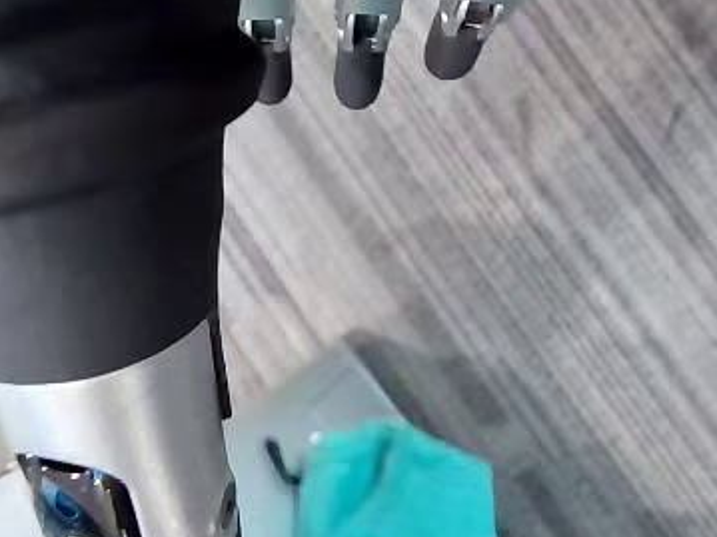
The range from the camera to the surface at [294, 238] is twenty-four inches.
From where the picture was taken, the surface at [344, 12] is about six inches away.
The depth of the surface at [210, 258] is three inches.
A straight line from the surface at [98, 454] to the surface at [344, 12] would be five inches long.
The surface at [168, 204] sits two inches from the camera.
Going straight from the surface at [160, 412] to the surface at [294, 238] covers twenty-two inches.
